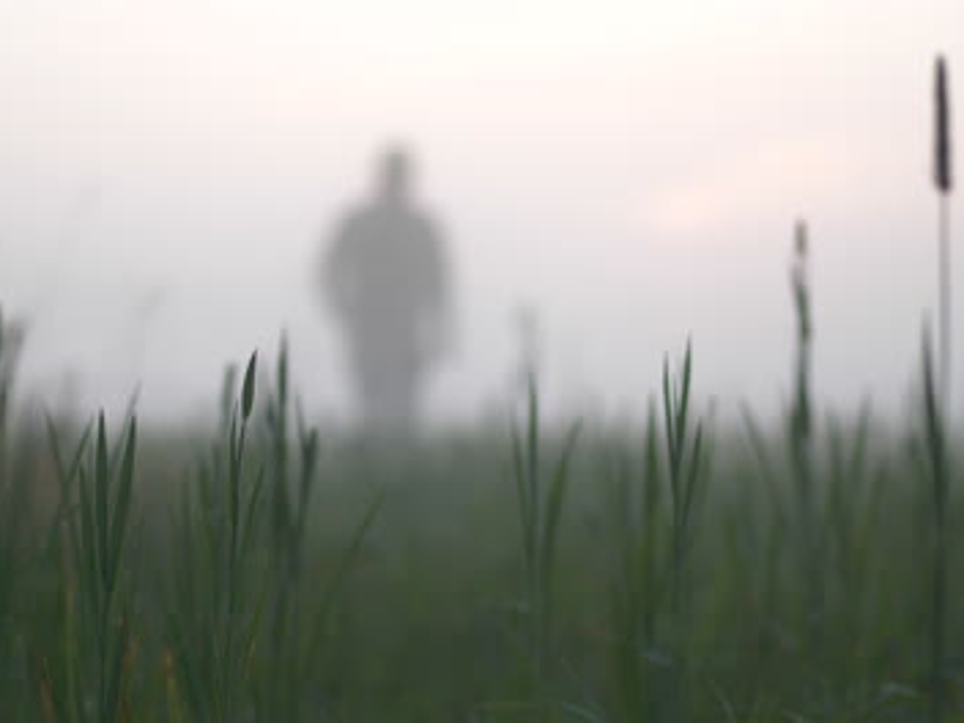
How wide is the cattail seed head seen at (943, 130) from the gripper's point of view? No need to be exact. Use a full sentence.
The real-world width of the cattail seed head seen at (943, 130) is close to 1 cm.
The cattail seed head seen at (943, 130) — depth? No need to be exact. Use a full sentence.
The cattail seed head seen at (943, 130) lies at roughly 90 cm from the camera.
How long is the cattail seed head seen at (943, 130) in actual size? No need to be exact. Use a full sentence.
The object referred to as the cattail seed head seen at (943, 130) is roughly 9 cm long.
